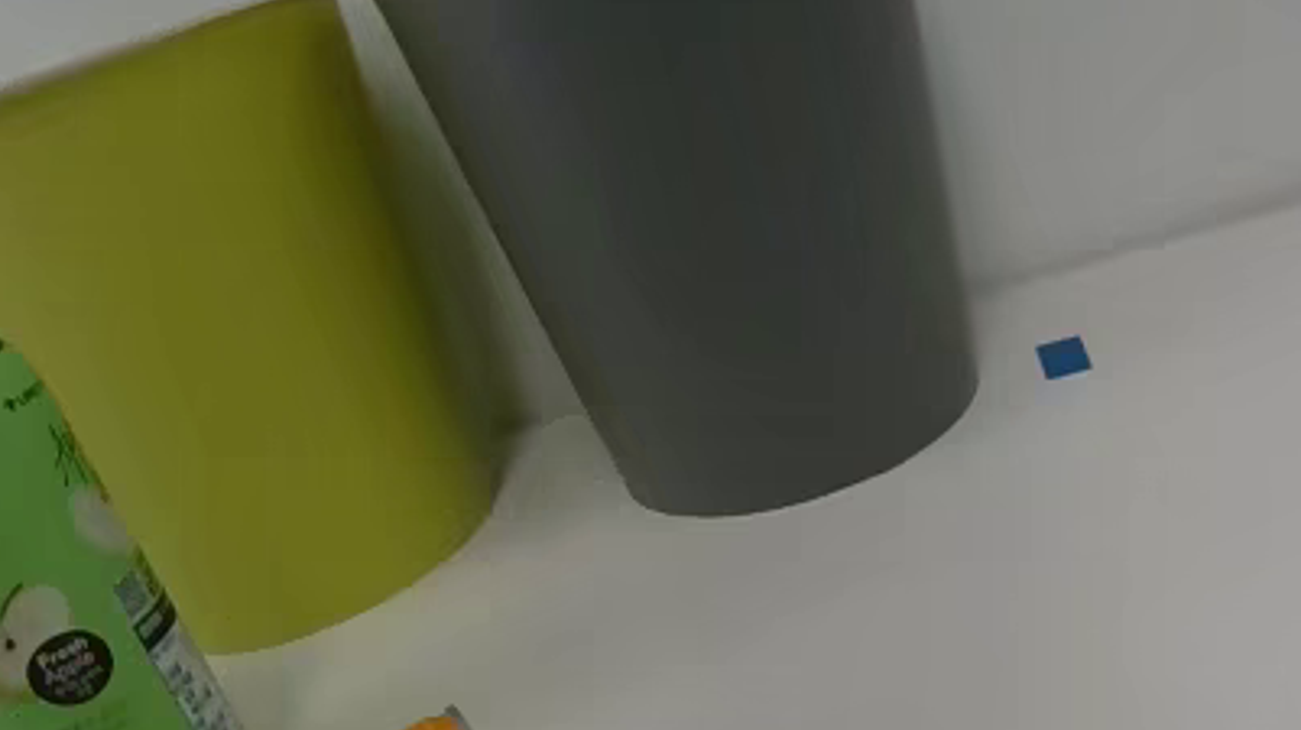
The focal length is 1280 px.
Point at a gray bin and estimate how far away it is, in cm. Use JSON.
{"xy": [708, 137], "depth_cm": 41.6}
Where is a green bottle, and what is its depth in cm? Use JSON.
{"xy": [82, 676], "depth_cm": 35.3}
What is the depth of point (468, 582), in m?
0.507
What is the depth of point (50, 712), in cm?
35.0
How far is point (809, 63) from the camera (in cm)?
41.6
